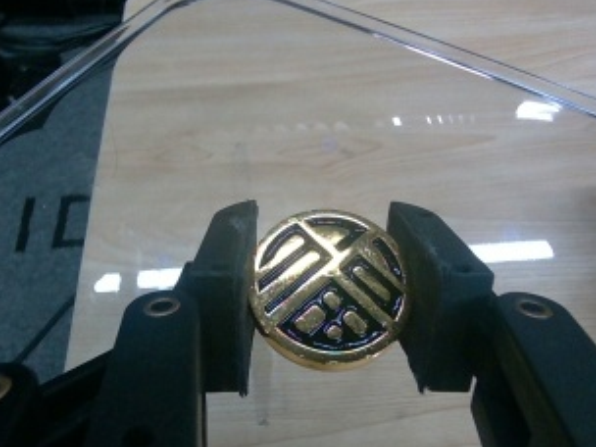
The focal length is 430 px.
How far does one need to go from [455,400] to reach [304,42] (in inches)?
10.07

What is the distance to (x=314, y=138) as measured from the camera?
10.13 inches

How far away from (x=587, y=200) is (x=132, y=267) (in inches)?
9.68

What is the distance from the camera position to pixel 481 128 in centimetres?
27.1

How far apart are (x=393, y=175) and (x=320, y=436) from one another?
142 millimetres

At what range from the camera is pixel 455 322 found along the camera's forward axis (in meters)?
0.077

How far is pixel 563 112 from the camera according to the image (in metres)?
0.284

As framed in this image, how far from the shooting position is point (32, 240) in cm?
89.6

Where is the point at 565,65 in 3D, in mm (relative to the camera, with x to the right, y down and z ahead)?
(194, -115, 314)

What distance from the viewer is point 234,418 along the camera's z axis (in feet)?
0.547

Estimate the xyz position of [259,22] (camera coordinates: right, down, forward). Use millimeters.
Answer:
(-30, -155, 326)

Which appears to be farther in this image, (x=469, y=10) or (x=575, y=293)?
(x=469, y=10)

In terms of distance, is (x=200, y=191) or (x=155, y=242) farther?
(x=200, y=191)

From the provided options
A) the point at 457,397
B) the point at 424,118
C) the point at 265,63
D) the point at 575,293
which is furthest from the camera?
the point at 265,63

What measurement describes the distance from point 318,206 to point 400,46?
0.165m

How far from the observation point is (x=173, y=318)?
0.219 feet

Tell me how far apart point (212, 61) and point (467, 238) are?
20.4cm

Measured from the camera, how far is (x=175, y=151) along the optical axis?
0.804 ft

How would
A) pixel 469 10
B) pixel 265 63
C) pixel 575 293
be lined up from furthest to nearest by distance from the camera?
pixel 469 10, pixel 265 63, pixel 575 293

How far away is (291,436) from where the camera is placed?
16.4cm

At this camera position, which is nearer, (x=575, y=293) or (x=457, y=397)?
(x=457, y=397)

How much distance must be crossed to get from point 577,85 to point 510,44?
58 mm

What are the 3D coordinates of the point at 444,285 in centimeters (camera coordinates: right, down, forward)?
(2.5, 1.1, 7.5)
